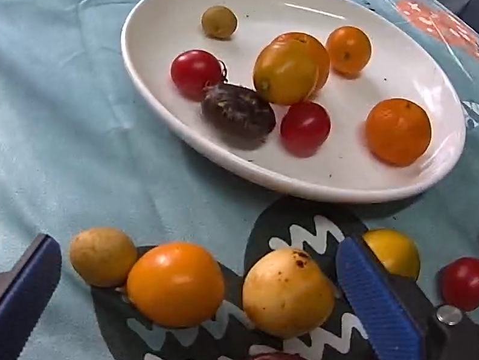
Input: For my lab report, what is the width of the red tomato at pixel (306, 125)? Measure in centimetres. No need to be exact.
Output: 3 cm.
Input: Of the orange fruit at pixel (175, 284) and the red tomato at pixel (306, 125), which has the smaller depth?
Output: The orange fruit.
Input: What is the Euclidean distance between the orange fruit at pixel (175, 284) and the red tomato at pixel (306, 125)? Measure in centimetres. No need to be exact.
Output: 11 cm.
